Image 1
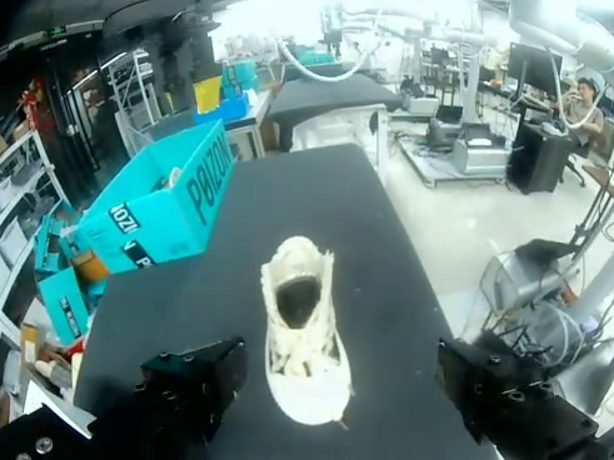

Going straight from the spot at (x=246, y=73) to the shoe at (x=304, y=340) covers 6.5 ft.
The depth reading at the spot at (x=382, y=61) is 12.7 ft.
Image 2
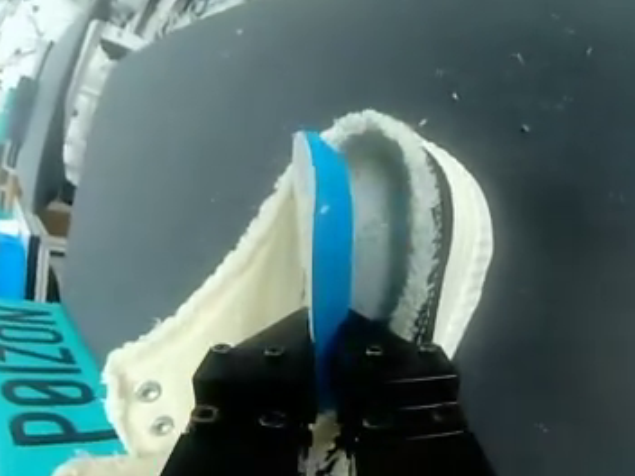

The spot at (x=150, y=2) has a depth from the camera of 7.6 ft.
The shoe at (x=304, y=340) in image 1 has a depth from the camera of 0.8 ft.
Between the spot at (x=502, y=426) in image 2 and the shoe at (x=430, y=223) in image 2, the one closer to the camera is the shoe at (x=430, y=223) in image 2.
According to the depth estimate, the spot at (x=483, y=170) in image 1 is 5.4 ft from the camera.
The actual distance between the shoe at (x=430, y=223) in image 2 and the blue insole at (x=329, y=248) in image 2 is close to 0.1 ft.
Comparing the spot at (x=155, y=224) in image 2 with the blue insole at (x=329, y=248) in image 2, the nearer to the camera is the blue insole at (x=329, y=248) in image 2.
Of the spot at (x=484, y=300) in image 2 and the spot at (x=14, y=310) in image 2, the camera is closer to the spot at (x=484, y=300) in image 2.
